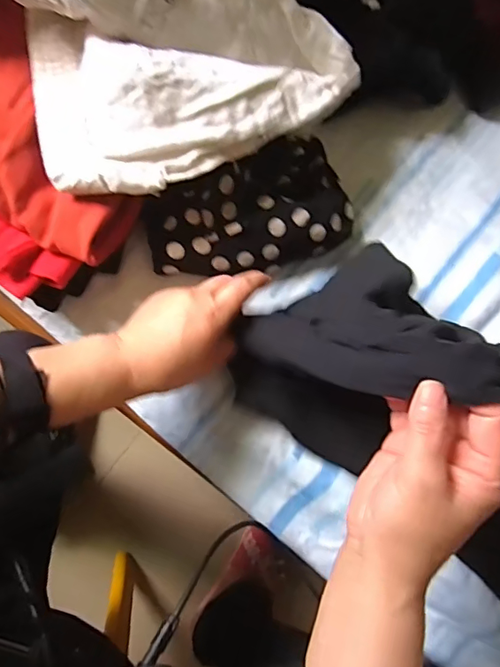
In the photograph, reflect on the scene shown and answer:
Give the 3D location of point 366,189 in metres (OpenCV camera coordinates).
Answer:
(0.117, -0.148, 0.520)

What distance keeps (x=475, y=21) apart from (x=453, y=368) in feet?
1.20

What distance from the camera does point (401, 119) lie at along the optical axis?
0.54m

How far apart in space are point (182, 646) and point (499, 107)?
82.5 centimetres

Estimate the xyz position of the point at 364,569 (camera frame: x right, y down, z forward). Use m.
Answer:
(0.067, 0.139, 0.309)

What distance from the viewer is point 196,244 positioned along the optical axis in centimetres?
45.6

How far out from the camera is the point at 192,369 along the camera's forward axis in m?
0.41

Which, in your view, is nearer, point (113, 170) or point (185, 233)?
point (113, 170)

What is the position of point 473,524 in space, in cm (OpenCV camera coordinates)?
(12.5, 10.7, 29.7)

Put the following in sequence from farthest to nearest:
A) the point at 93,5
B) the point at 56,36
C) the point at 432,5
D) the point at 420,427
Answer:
1. the point at 432,5
2. the point at 56,36
3. the point at 93,5
4. the point at 420,427

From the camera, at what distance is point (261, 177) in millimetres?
477

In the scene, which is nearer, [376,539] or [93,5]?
[376,539]

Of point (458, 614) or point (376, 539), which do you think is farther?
point (458, 614)

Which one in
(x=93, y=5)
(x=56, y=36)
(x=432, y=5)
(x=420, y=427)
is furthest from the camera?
(x=432, y=5)

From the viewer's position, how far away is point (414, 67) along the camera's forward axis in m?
0.51

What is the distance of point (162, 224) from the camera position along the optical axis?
456 millimetres

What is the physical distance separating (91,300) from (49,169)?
0.14 m

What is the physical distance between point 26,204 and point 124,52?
147mm

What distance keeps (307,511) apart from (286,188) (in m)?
0.32

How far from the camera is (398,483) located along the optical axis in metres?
0.29

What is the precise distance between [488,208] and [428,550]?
0.37 meters

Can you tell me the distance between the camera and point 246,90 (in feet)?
1.33

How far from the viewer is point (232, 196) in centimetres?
44.2
